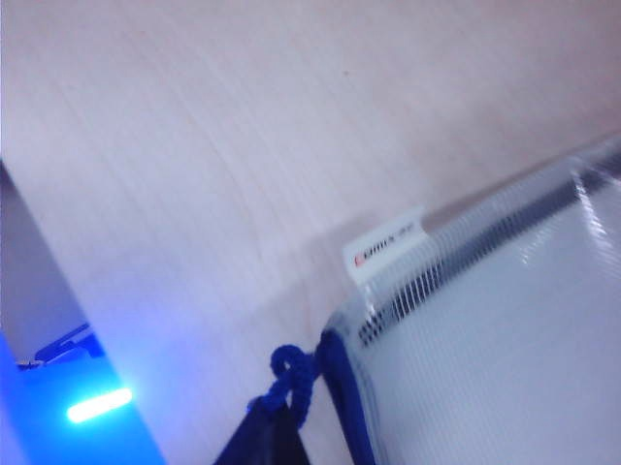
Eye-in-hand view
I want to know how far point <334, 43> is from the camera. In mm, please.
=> 231
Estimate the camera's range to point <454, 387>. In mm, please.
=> 210
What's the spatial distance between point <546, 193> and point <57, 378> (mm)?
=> 270
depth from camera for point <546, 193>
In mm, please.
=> 212
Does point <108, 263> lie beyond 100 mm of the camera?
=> Yes
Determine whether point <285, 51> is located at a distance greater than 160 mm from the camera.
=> Yes
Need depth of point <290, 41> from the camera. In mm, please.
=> 235
